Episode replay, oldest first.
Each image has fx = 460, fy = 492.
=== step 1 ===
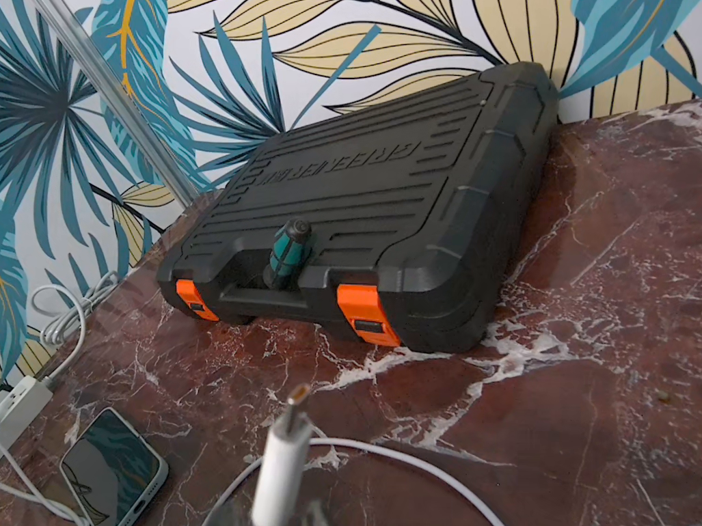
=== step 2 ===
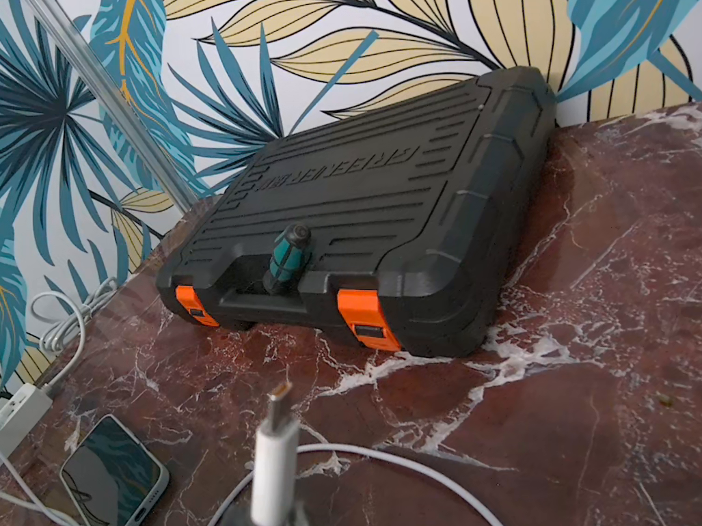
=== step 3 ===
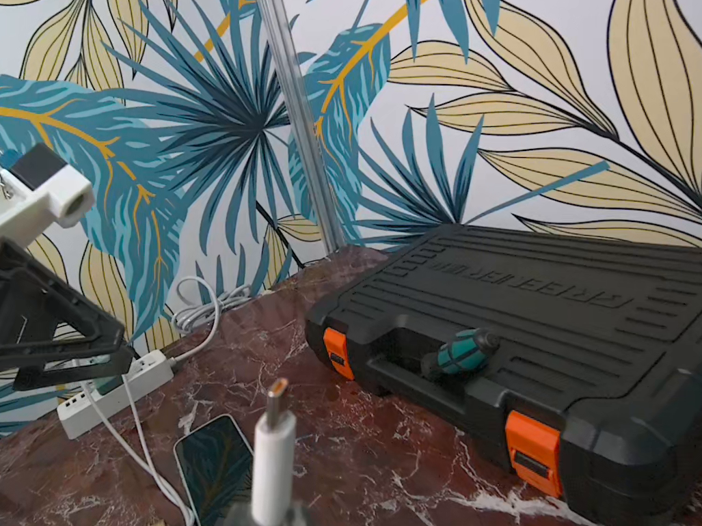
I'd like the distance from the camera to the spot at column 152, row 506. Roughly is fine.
44 cm
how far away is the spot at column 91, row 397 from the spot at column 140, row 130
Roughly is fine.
41 cm
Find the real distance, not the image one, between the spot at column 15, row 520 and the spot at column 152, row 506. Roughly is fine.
18 cm
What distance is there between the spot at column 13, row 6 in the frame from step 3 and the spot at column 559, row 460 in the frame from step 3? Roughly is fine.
81 cm
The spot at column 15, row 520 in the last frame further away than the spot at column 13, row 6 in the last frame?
no
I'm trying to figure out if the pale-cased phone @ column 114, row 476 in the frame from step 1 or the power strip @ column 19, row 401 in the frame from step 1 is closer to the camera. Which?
the pale-cased phone
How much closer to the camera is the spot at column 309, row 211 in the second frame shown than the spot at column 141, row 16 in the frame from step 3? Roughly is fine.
26 cm
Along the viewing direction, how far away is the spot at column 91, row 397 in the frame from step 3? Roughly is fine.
58 cm
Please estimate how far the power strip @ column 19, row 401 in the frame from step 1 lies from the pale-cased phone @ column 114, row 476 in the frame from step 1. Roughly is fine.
26 cm
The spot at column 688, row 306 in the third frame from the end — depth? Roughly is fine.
31 cm
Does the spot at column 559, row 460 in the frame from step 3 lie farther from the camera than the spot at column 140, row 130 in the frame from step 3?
no
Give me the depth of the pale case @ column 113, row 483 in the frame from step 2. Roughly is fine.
39 cm
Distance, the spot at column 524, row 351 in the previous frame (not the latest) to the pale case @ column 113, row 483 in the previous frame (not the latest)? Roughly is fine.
36 cm
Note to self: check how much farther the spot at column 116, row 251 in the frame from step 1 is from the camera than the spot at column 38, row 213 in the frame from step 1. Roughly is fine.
11 cm
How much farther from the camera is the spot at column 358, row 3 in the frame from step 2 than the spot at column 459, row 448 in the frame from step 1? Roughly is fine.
22 cm
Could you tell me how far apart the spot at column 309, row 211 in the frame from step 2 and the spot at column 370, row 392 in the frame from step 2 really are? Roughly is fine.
17 cm
